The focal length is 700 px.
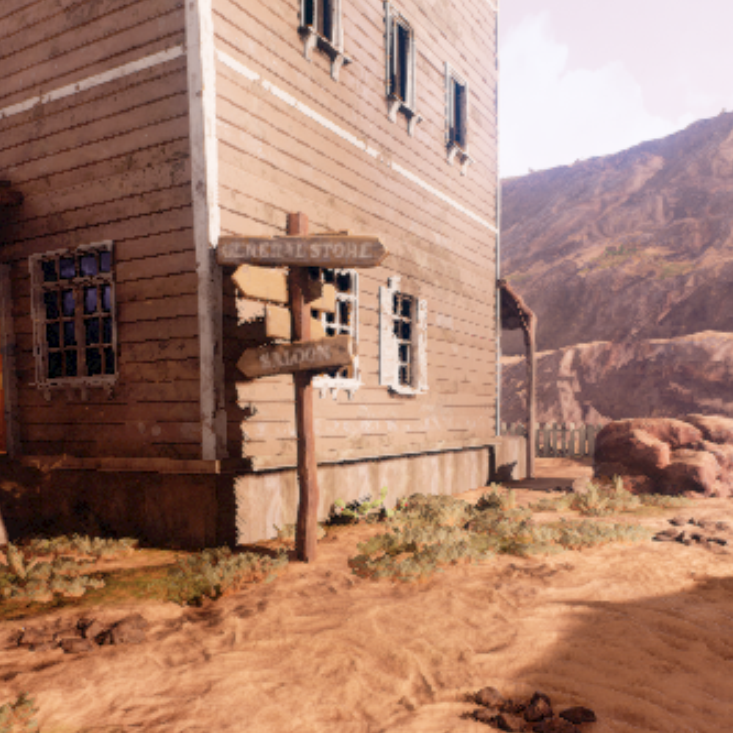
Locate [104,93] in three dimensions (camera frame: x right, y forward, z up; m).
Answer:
(-2.73, 8.14, 2.76)

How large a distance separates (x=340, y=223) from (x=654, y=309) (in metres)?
21.7

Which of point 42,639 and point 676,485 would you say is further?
point 676,485

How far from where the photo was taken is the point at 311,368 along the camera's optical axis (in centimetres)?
660

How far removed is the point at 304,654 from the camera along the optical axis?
4.15m

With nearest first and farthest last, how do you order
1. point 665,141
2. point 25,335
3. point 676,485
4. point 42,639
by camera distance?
point 42,639, point 25,335, point 676,485, point 665,141

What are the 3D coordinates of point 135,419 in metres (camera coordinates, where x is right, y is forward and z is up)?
(-2.48, 7.75, -0.63)

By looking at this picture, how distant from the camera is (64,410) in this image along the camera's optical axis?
838 centimetres

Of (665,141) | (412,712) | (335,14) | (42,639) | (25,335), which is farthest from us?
(665,141)

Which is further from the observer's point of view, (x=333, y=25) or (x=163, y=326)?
(x=333, y=25)

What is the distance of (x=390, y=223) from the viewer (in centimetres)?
1056

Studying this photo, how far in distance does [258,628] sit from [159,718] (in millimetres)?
1263

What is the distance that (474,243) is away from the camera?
13.2m

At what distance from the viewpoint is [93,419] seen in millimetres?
8101

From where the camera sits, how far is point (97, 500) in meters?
8.20

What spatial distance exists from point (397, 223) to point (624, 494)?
5380mm

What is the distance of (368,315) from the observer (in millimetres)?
9893

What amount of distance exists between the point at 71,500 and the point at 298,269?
13.7 ft

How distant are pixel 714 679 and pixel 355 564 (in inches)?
127

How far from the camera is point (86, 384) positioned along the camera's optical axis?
8.10 metres

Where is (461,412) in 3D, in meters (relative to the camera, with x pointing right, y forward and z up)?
(1.70, 12.45, -0.89)

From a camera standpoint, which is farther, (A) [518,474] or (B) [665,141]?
(B) [665,141]

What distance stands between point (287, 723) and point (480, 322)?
35.2ft
